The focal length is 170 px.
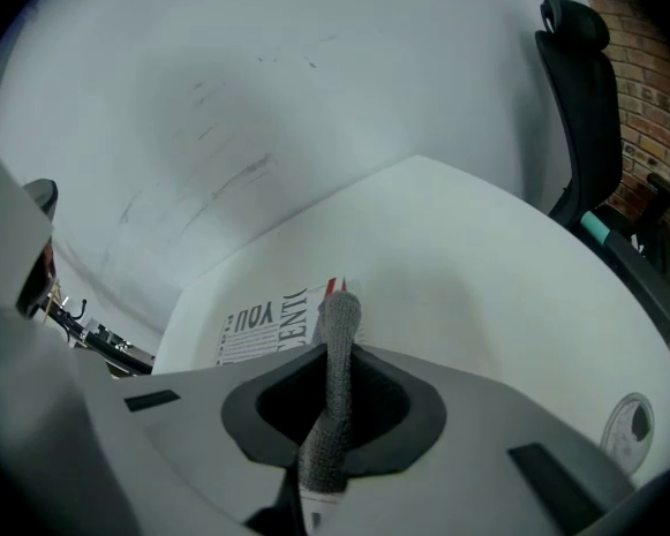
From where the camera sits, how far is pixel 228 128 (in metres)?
0.242

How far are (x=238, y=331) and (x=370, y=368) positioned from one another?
16.1 centimetres

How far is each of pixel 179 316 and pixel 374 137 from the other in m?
0.619

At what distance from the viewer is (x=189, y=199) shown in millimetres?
310

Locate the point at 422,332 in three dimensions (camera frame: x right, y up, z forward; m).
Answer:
(0.064, -0.048, 0.117)

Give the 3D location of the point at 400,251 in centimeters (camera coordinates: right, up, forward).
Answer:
(6.8, 1.7, 17.4)

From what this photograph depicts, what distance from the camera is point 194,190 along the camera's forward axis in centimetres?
30.0

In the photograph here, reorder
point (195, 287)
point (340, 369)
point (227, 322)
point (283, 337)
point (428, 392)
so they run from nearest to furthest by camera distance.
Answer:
point (428, 392) < point (340, 369) < point (283, 337) < point (227, 322) < point (195, 287)

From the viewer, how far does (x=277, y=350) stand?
0.137 meters

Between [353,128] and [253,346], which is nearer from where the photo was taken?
[253,346]

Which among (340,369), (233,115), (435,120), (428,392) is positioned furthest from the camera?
(435,120)

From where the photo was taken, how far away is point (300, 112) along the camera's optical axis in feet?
0.811

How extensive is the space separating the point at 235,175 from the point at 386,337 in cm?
38.2

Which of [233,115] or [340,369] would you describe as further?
[233,115]

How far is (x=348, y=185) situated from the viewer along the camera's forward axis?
1.137 feet

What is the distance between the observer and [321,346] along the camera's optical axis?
10.0 centimetres

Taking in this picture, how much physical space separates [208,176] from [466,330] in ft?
1.522

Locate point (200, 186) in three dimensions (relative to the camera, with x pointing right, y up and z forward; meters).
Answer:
(-0.289, 0.173, 0.297)

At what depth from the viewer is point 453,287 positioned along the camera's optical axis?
12.5cm

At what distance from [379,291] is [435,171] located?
23.8 cm

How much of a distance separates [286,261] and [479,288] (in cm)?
24.6

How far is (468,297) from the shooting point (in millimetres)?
114
